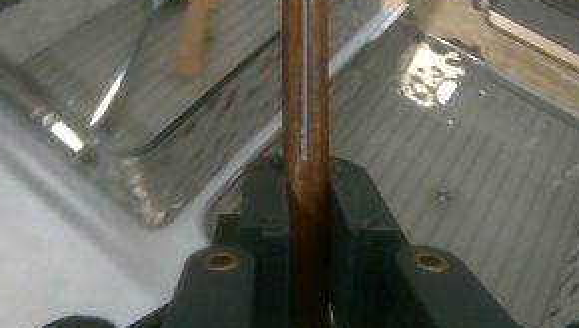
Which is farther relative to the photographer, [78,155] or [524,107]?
[524,107]

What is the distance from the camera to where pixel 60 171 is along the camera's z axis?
23.5 centimetres

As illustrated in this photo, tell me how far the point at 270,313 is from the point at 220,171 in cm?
18.2

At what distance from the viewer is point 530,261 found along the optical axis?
9.90 inches

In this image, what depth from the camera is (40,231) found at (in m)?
0.216

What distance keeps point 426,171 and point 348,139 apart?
51 mm

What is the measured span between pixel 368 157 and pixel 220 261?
212mm

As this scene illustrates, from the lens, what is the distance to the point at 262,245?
71mm

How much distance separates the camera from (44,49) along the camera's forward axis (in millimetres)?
277

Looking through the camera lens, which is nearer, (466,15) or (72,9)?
(72,9)

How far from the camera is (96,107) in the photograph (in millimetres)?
259

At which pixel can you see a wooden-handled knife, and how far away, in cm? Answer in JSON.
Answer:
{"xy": [304, 73], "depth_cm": 8.7}

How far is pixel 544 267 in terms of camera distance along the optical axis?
0.251 meters

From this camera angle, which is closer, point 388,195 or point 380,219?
point 380,219

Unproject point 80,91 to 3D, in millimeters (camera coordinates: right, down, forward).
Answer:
(-131, -46, 264)

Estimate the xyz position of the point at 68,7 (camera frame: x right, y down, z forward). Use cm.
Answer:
(-14.5, -10.3, 27.6)

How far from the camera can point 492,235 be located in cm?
25.7

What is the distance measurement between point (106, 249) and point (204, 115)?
91 millimetres
